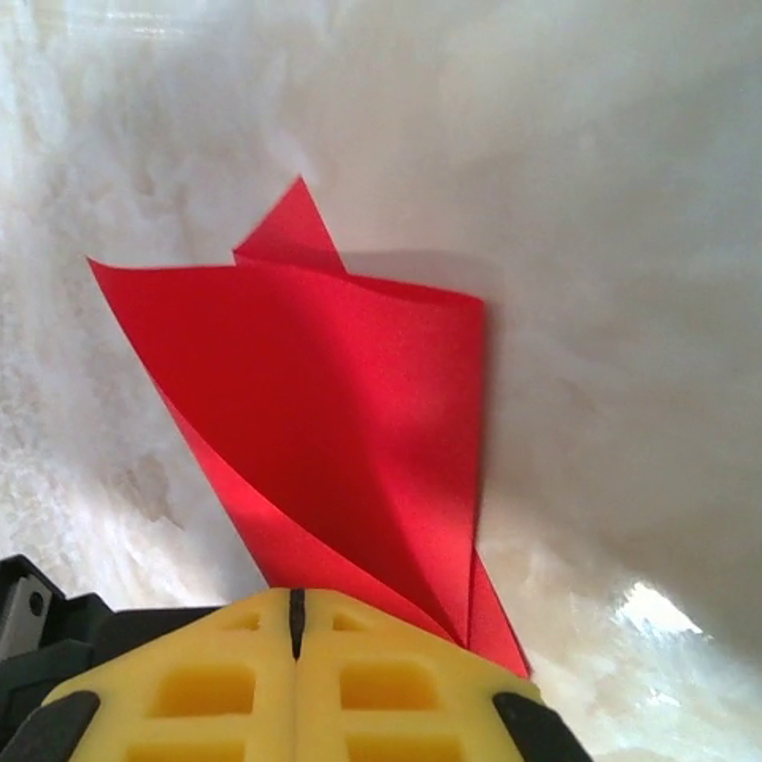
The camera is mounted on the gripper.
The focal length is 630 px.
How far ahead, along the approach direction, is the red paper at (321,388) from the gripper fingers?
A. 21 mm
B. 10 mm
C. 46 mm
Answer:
C
